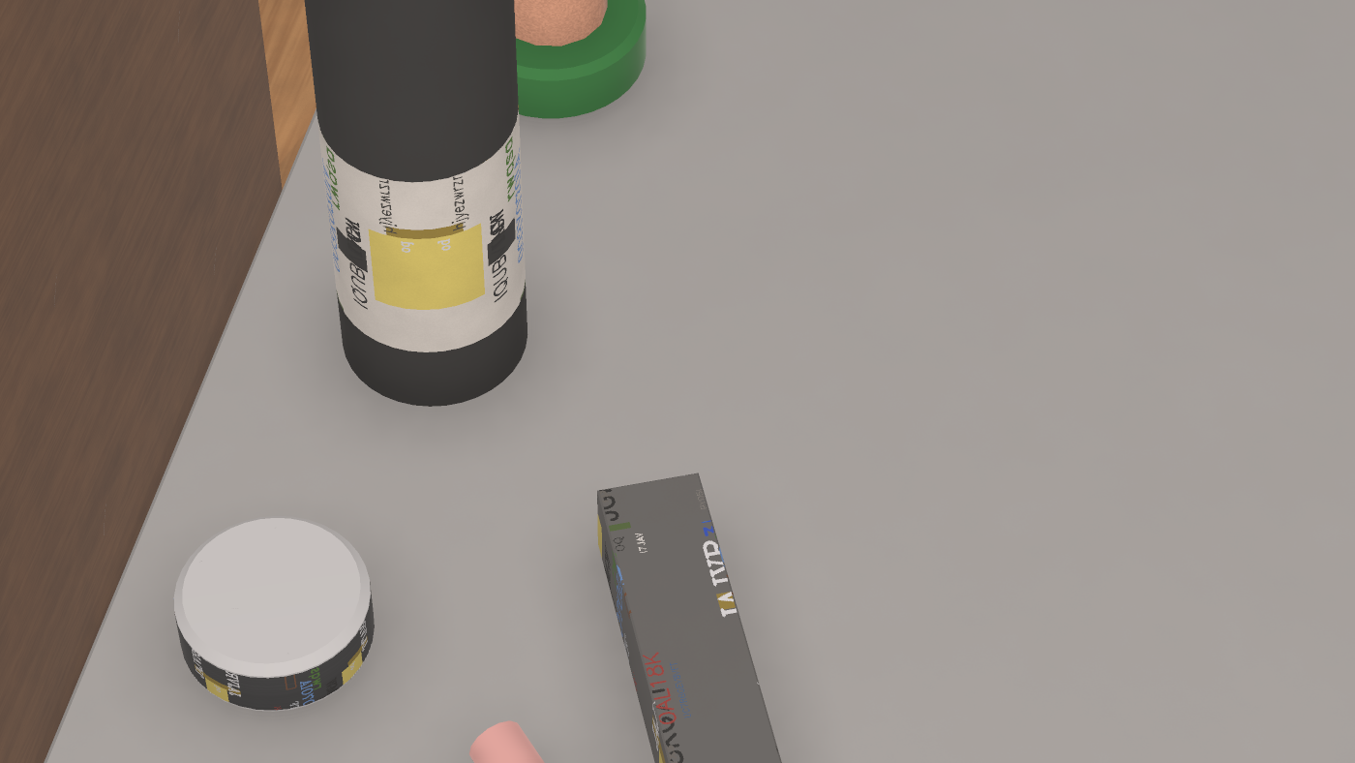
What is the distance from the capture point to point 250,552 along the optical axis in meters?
1.41

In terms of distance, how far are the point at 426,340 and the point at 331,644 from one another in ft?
0.53

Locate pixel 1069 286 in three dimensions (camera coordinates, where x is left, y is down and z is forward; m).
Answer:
(-0.189, -0.046, 1.560)

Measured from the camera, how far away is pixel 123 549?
7.701ft

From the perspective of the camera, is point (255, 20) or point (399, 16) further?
point (255, 20)

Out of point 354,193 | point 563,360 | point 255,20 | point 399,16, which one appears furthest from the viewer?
point 255,20

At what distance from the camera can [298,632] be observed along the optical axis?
1.39m

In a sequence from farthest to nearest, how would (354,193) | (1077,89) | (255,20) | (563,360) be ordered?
(255,20), (1077,89), (563,360), (354,193)

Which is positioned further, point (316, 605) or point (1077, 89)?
point (1077, 89)

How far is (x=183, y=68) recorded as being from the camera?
7.469 ft

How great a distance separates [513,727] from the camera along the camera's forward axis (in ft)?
4.50

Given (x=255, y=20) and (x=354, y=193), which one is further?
(x=255, y=20)

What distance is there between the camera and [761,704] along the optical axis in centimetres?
135.9

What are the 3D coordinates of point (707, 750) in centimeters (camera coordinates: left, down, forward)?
(-1.3, 15.3, 134.4)

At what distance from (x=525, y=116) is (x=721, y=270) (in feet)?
0.46

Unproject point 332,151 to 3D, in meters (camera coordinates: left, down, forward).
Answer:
(0.149, -0.099, 1.401)

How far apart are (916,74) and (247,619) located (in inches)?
18.74

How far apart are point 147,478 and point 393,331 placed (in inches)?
37.19

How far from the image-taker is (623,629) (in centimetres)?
141.8

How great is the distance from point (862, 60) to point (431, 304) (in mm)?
315

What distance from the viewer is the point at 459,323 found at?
146.7cm

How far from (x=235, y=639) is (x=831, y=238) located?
373 mm

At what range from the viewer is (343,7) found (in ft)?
4.36
